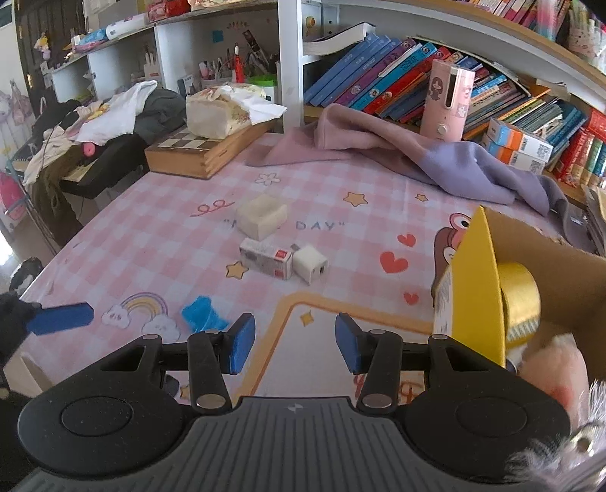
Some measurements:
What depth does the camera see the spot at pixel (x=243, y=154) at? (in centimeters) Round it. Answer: 50 centimeters.
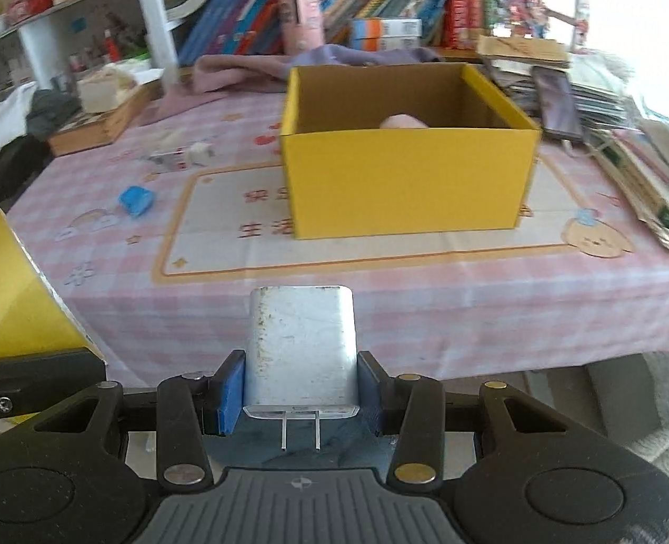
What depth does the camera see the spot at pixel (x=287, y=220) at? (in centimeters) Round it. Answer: 42 centimeters.
